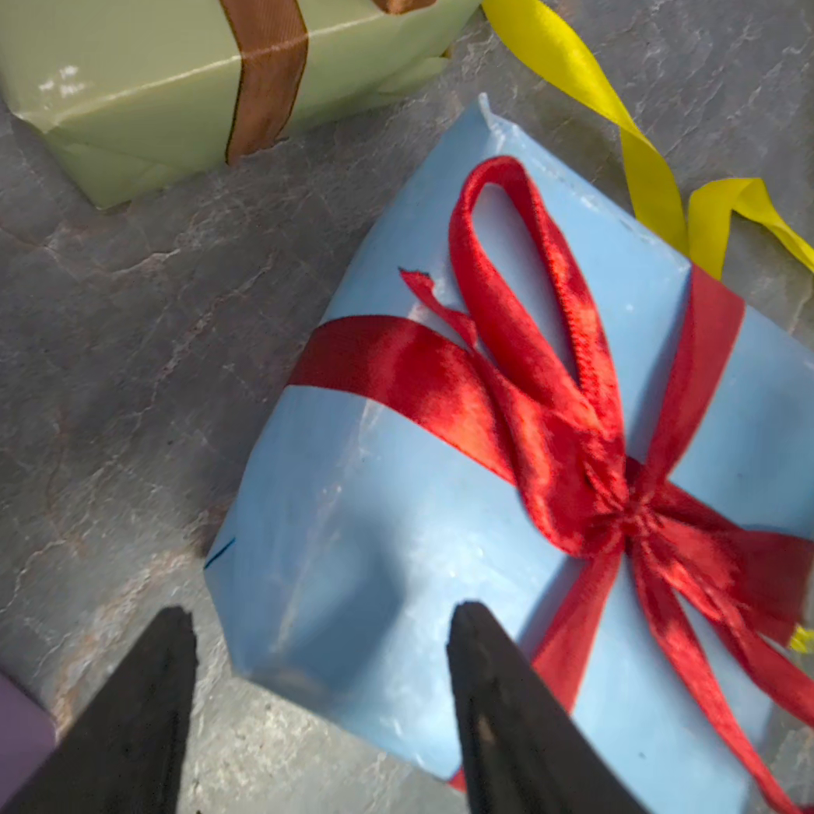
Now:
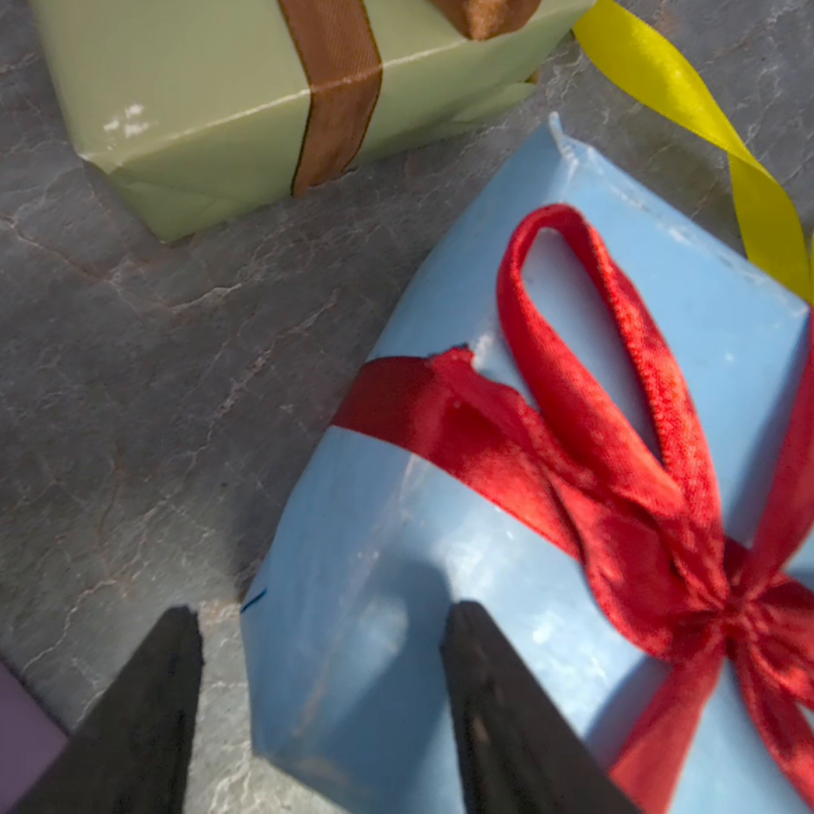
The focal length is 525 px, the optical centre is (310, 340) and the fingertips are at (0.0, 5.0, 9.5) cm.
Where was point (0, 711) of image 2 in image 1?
out of view
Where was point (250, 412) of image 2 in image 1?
[193, 372]
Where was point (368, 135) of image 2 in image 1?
[297, 103]
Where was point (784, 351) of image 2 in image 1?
[671, 301]
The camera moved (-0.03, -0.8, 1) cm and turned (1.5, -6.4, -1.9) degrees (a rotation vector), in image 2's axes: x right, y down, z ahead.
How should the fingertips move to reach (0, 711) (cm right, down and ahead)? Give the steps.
Same point in image 1: out of view, so can't triangulate
Depth by eye: about 13.8 cm
Right of the camera: about -8.2 cm
Down from the camera: about 9.2 cm
From the fingertips = (right, down, depth) - fingertips = (-8.2, 9.2, 13.8) - (0.0, 5.0, 9.5) = (-8.2, 4.2, 4.3) cm
Would closing now pinch that exact spot? no
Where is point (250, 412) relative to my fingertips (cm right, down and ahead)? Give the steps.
Same point in image 1: (193, 372)
Lens distortion: small, but non-square pixels can throw off triangulation
Depth by eye: about 17.2 cm
Right of the camera: about -2.0 cm
Down from the camera: about 2.2 cm
From the fingertips = (right, down, depth) - fingertips = (-2.0, 2.2, 17.2) - (0.0, 5.0, 9.5) = (-2.0, -2.8, 7.7) cm
Would closing now pinch that exact spot? no
